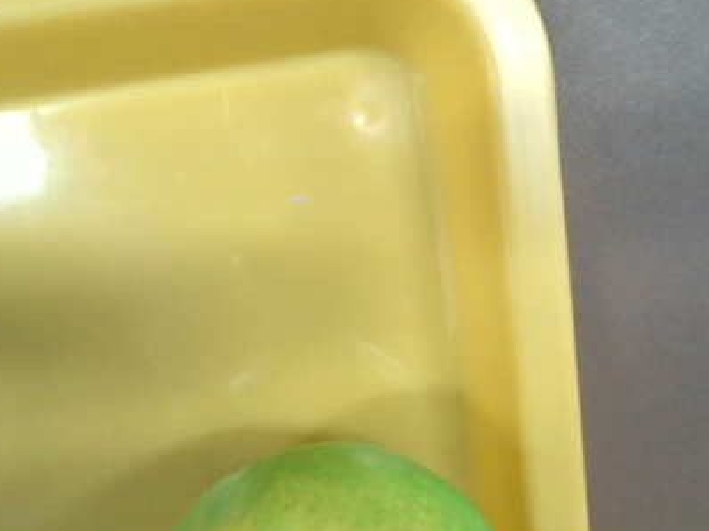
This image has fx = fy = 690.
1. depth from camera for the spot at (185, 397)
17.8 centimetres
2. Which of the two, the spot at (683, 216) or the spot at (392, 6), is further from the camera?
The spot at (683, 216)
3. What is the depth value of the spot at (693, 133)?
17.7 centimetres
4. Distance, the spot at (236, 384) to the spot at (693, 133)?
13.5 centimetres
5. Give the depth of the spot at (483, 53) relative to the camera.
14.4 centimetres
